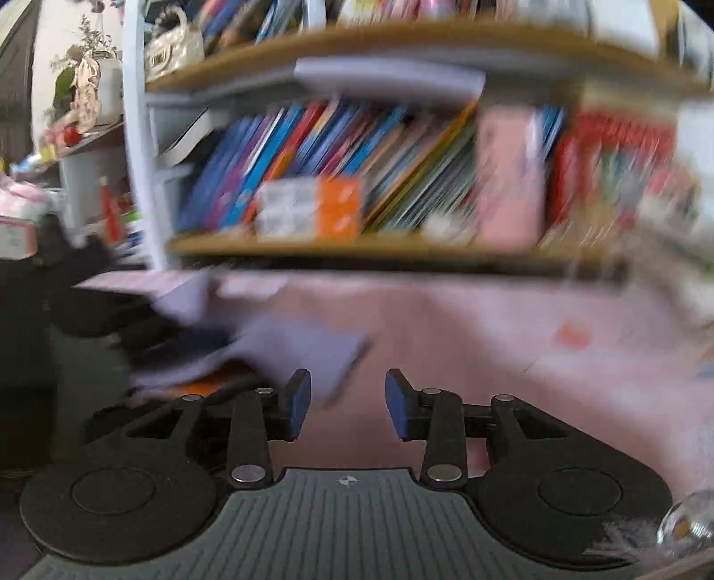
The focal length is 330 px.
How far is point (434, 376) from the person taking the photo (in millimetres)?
229

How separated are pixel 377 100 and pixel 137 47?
1.391 ft

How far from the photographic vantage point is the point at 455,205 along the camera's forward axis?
1.415ft

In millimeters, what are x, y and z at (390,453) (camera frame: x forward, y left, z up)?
(170, -25, -86)

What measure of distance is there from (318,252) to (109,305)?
363mm

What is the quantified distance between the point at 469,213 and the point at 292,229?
0.25 m

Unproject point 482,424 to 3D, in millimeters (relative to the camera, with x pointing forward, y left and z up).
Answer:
(80, -37, -35)

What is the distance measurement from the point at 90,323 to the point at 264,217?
34.7 centimetres

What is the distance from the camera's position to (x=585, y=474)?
4.6cm

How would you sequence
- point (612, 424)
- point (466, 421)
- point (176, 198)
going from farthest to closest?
point (176, 198) > point (612, 424) > point (466, 421)

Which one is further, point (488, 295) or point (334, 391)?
point (488, 295)

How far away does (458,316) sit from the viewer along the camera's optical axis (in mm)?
306

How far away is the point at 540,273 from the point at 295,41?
1.454 ft

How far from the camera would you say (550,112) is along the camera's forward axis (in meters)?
0.35

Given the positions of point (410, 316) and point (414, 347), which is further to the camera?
point (410, 316)

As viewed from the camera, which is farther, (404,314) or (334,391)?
(404,314)

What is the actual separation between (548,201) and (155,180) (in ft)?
2.03

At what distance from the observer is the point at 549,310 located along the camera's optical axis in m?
0.30

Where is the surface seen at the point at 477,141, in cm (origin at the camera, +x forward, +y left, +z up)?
(35.3, -16.2, 19.1)

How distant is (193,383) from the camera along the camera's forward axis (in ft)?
0.71

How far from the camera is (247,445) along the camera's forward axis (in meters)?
0.07

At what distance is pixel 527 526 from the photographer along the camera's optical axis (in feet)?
0.12

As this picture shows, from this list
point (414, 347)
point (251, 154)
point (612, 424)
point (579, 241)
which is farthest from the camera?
point (251, 154)
